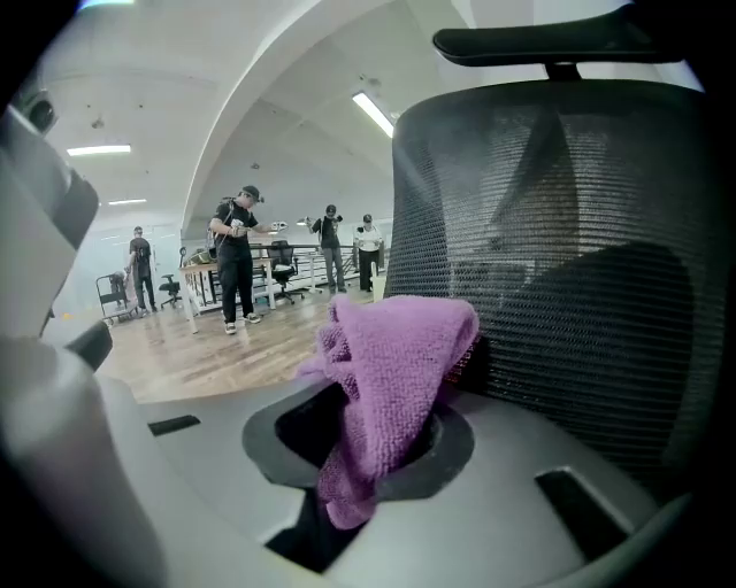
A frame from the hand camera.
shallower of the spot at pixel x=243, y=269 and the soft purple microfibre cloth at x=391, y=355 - The soft purple microfibre cloth at x=391, y=355.
